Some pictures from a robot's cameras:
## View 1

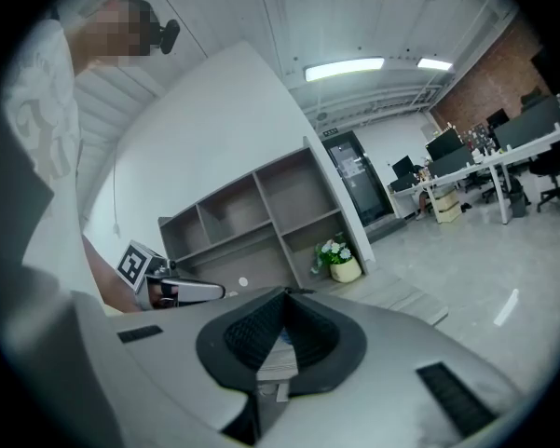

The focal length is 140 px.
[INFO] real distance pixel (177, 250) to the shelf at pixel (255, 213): 529 millimetres.
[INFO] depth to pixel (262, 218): 683 millimetres.
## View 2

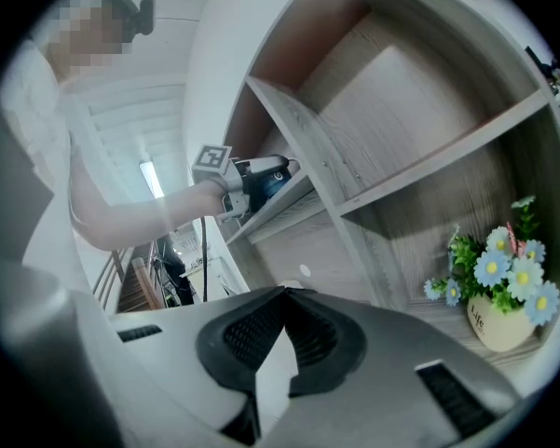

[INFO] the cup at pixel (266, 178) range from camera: 265 millimetres.
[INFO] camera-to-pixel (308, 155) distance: 171 millimetres.
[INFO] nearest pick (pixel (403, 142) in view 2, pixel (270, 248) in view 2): Pixel (403, 142) in view 2.
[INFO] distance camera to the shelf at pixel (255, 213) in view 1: 689 millimetres.
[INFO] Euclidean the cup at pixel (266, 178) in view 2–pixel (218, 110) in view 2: 659 millimetres.
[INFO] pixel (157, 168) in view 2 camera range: 1763 millimetres.
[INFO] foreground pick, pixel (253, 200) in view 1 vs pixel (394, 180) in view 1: Pixel (253, 200) in view 1.
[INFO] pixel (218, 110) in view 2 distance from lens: 569 millimetres.
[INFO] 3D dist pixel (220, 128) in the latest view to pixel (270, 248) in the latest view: 678 millimetres.
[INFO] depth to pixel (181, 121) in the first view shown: 801 millimetres.
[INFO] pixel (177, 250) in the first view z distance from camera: 722 millimetres.
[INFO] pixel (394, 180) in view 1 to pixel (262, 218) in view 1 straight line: 3907 millimetres.
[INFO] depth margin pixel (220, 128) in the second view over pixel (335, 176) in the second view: 440 millimetres.
